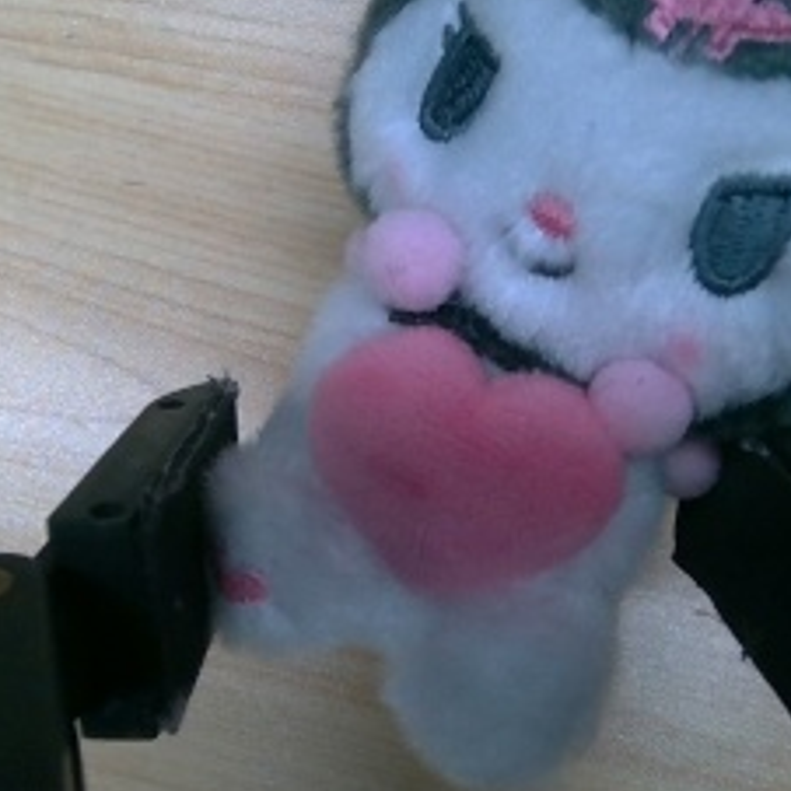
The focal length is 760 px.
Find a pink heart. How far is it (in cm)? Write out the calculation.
Pixel: (467, 463)
Edges: (387, 337), (540, 567)
Size in the image = sqrt((540 - 387)**2 + (567 - 337)**2) = 276 px
Real size ~ 2.7 cm
Depth = focal length * real size / size in the image = 760 * 2.7 / 276 = 7.4 cm
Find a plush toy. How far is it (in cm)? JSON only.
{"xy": [694, 183], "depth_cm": 7.0}
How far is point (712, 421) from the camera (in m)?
0.074
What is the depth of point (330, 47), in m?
0.113
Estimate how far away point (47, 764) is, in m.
0.046
